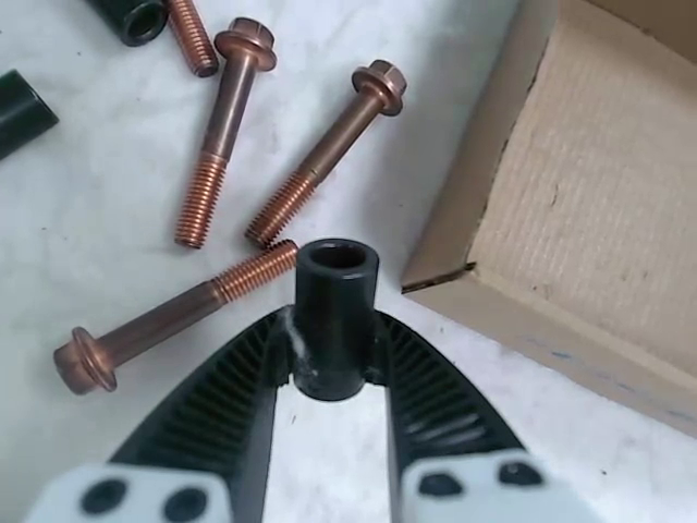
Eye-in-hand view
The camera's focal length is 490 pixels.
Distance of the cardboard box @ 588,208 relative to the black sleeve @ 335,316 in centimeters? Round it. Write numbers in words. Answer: Fourteen centimetres.
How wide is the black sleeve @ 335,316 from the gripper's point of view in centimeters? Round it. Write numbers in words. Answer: Two centimetres.
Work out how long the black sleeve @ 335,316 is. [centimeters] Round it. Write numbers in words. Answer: Four centimetres.
